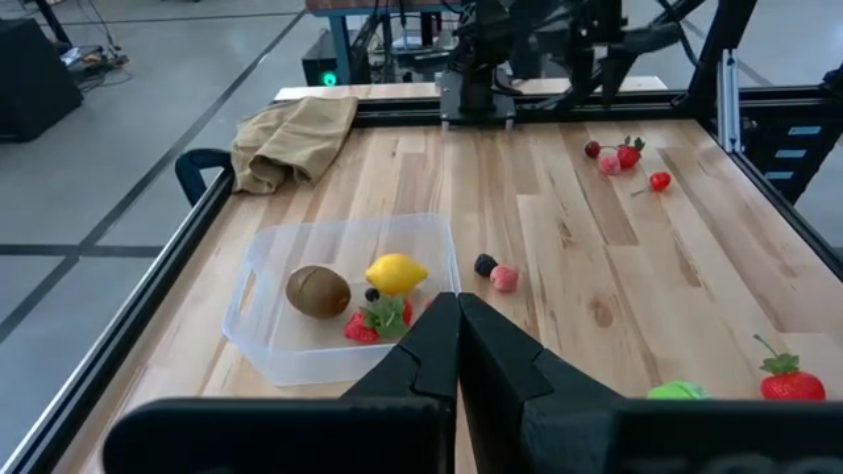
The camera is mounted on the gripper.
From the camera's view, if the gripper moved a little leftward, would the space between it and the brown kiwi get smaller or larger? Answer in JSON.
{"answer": "smaller"}
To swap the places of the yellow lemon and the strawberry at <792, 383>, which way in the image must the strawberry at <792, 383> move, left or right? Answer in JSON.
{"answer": "left"}
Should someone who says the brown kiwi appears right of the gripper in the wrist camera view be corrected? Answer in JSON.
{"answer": "yes"}
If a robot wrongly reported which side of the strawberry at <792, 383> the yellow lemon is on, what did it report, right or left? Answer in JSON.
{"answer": "right"}
